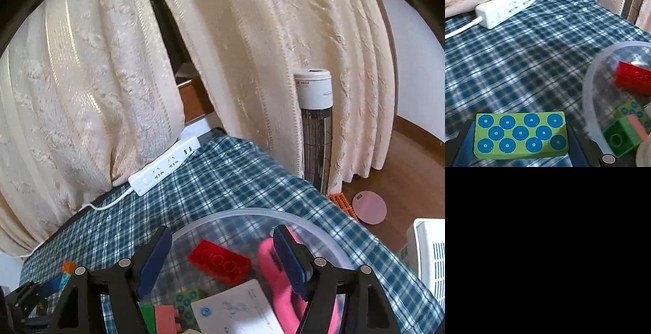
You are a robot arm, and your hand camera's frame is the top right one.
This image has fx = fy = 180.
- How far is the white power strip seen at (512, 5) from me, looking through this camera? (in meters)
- 0.324 m
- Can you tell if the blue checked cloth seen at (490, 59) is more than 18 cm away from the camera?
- yes
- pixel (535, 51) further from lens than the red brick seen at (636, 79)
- yes
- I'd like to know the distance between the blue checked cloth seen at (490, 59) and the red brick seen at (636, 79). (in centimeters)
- 21.1 cm
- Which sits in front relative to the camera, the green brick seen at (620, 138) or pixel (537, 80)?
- the green brick seen at (620, 138)
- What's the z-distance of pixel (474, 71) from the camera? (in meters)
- 0.243 m
